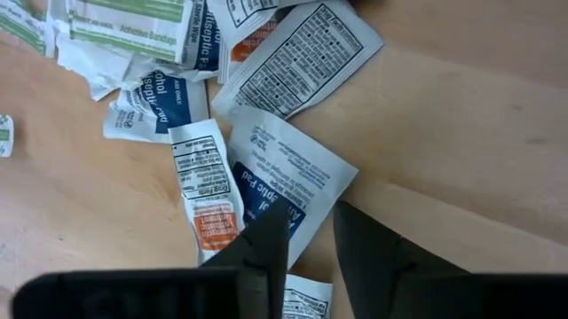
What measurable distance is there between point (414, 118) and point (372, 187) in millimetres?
28

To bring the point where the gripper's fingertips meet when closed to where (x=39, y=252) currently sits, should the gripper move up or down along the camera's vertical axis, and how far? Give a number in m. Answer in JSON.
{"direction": "down", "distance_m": 0.030}

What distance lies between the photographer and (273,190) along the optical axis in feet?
0.354

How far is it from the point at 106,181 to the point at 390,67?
0.443 ft

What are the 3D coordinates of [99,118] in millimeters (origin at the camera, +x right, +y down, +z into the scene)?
(-90, -21, 137)

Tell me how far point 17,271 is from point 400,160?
0.207 m

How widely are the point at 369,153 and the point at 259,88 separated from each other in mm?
46

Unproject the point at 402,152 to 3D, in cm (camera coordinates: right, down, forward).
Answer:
(4.0, -0.3, 10.0)

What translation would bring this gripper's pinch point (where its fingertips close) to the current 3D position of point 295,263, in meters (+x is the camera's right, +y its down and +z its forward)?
(-0.007, 0.021, 0.003)

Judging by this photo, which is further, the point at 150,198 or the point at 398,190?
the point at 150,198

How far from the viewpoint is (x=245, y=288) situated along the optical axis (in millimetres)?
43

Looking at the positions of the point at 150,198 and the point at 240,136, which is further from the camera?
the point at 150,198

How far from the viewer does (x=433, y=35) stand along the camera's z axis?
0.095 m

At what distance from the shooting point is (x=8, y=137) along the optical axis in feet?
0.503

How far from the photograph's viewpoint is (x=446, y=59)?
0.095 metres

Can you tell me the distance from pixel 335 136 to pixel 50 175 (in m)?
0.148

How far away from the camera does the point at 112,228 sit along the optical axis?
13.8cm

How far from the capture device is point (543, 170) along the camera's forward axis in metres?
0.088

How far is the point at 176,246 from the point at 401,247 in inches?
3.86

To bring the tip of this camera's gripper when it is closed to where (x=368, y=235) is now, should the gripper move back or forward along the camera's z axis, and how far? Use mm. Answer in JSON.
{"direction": "back", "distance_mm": 33}

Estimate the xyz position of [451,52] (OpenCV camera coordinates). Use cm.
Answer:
(5.4, -3.6, 9.4)

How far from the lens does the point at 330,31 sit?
0.099 meters

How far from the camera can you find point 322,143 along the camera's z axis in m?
0.107

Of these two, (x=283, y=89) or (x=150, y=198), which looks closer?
(x=283, y=89)

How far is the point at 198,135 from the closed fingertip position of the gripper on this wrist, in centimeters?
5.5
